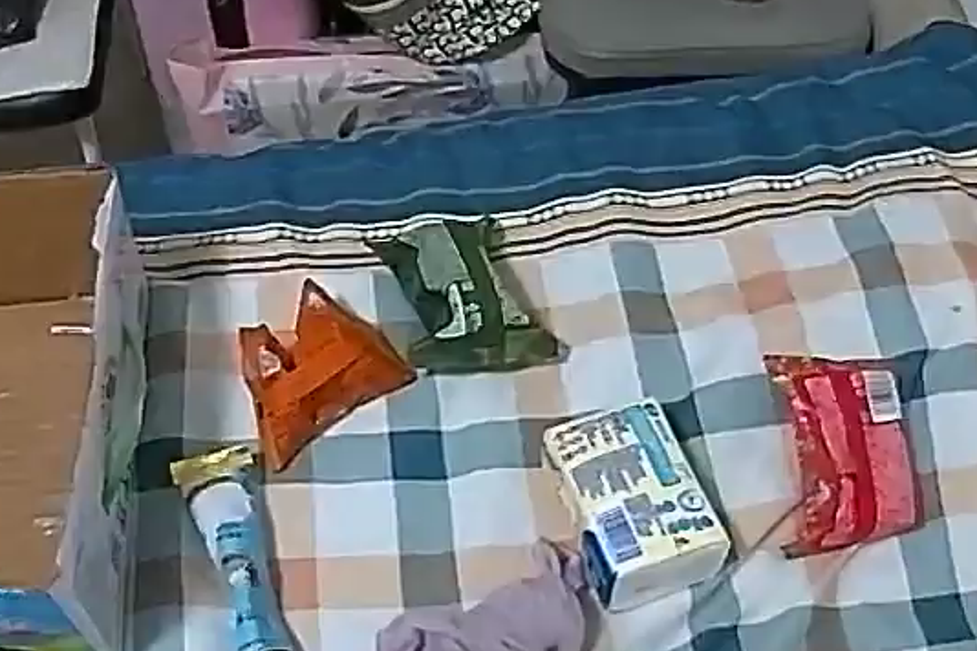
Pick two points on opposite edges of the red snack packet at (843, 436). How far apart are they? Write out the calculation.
Physical size ~ 9.9 cm
Edge pixels: (836, 361), (854, 543)
Size in the image = sqrt((854 - 836)**2 + (543 - 361)**2) = 183 px
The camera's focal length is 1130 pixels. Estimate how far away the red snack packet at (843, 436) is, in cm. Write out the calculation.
Distance = focal length * physical size / size in the image = 1130 * 9.9 / 183 = 61.1 cm
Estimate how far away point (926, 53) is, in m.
0.781
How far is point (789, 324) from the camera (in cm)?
64.2
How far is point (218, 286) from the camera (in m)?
0.660
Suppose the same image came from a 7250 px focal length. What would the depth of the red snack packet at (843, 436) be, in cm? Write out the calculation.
Distance = focal length * physical size / size in the image = 7250 * 9.9 / 183 = 392.2 cm
